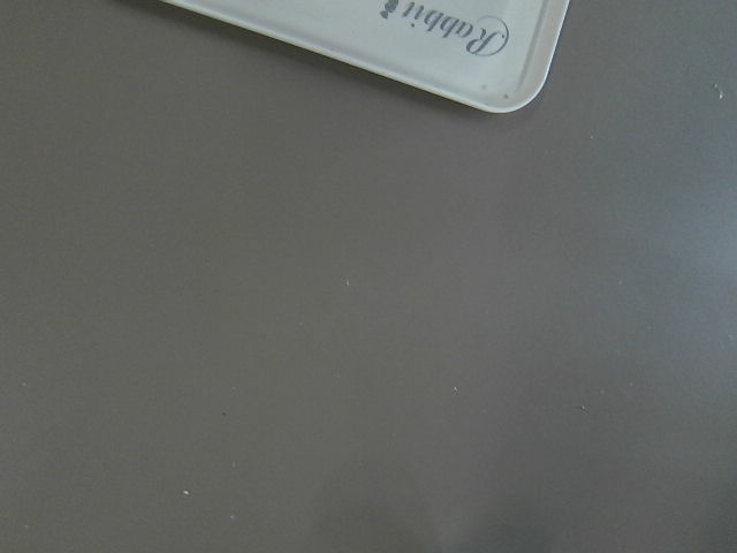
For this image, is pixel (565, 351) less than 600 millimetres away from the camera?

Yes.

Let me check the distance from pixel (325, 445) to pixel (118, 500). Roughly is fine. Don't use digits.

One hundred thirty-eight millimetres.

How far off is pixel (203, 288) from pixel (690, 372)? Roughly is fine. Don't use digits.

Three hundred seventy-seven millimetres.

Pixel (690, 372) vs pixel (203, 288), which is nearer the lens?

Pixel (203, 288).

